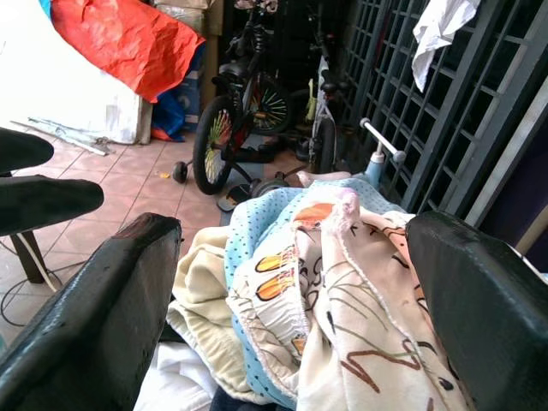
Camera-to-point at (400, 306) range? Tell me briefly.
Maybe 162 millimetres.
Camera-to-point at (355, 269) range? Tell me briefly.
Maybe 165 millimetres.
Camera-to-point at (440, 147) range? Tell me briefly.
Maybe 1159 millimetres.
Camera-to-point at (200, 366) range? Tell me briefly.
Maybe 265 millimetres.
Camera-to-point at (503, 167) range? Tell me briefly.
Maybe 1032 millimetres.
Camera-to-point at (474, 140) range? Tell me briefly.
Maybe 1033 millimetres.
